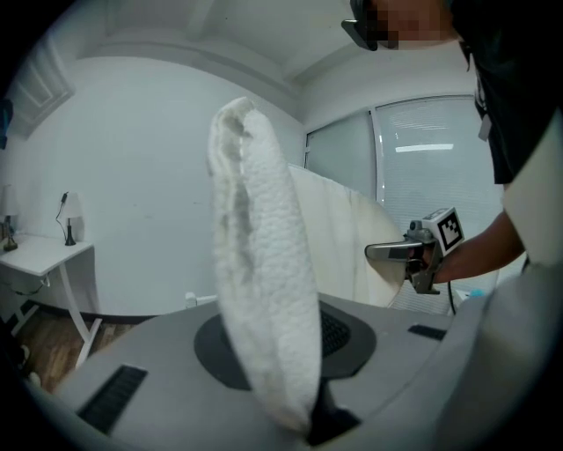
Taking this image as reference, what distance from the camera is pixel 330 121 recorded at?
1434mm

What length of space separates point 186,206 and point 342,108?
2.12 m

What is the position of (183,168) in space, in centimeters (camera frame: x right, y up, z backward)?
(-85.3, 49.2, -94.4)

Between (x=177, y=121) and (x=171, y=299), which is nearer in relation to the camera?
(x=177, y=121)

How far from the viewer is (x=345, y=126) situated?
129.1 cm

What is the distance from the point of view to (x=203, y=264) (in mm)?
1154

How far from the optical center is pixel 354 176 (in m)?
1.24

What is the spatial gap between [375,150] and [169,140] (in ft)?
6.26

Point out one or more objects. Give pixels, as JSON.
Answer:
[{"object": "cushion", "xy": [263, 290]}]

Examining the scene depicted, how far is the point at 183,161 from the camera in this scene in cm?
93.3

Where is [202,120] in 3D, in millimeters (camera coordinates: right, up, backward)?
(-751, 998, -952)

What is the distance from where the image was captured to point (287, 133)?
158.4 cm

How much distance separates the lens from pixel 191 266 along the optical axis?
3.554ft

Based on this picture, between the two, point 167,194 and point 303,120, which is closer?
point 167,194

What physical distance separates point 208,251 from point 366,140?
6.445 ft

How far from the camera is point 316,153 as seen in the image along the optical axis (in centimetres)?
163.7

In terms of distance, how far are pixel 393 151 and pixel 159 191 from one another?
2104mm

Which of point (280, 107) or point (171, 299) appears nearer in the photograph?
point (171, 299)
